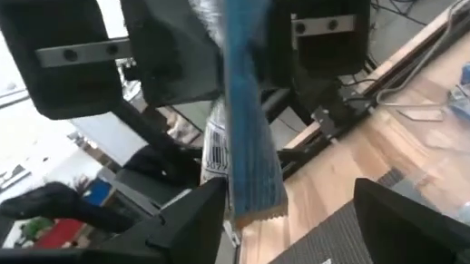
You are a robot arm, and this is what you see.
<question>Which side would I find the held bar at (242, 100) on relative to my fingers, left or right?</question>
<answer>Left.</answer>
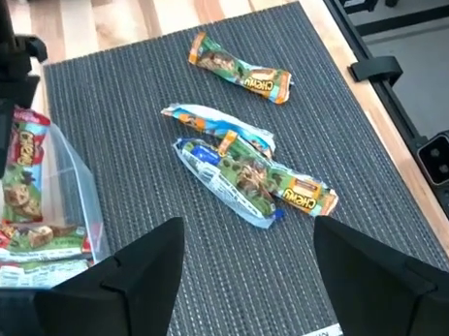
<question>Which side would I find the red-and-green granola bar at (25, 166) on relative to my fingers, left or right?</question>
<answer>Left.</answer>
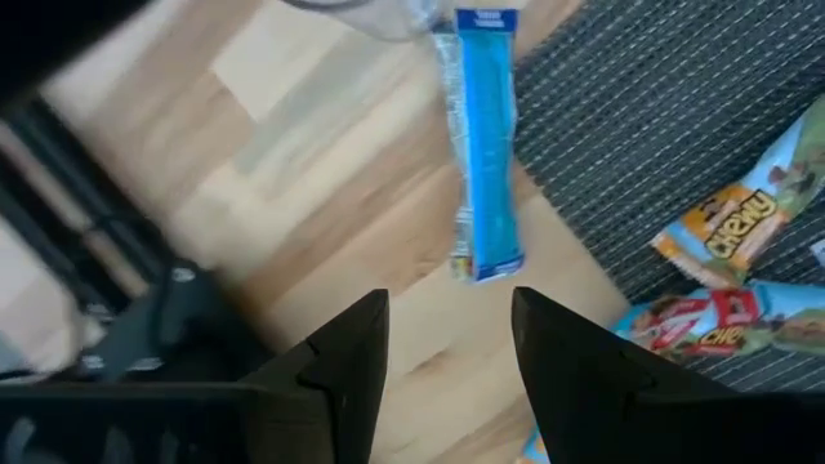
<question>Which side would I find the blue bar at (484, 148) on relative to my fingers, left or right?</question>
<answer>Right.</answer>
